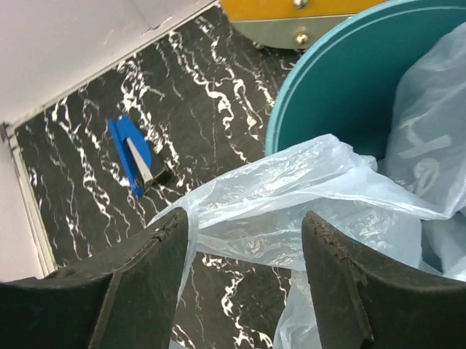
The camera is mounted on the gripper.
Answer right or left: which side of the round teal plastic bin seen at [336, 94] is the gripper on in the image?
Left.

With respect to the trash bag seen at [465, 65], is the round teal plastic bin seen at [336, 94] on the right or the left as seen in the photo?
Left.

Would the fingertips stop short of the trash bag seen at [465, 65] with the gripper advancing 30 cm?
No.

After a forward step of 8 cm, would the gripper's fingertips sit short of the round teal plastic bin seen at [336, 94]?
Yes.

